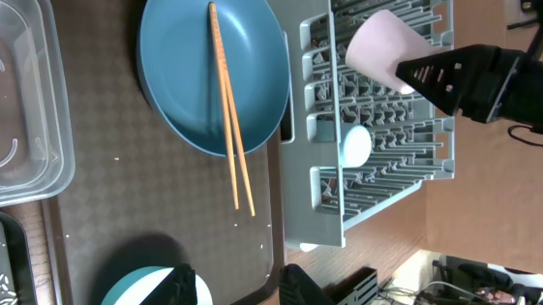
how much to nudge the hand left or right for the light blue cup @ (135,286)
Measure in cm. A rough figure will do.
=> Left by 9 cm.
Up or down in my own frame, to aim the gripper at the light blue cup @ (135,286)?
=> Down.
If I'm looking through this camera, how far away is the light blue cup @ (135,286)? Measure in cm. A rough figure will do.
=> ~29 cm.
